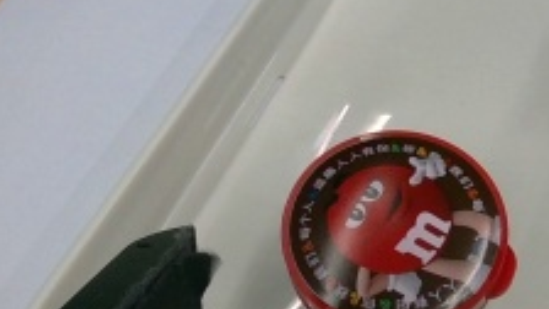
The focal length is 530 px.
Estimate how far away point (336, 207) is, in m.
0.156
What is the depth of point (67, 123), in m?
0.291
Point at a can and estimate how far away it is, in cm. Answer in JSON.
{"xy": [400, 258], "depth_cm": 14.6}
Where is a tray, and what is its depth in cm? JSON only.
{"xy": [533, 45], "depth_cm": 27.0}
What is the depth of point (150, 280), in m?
0.077
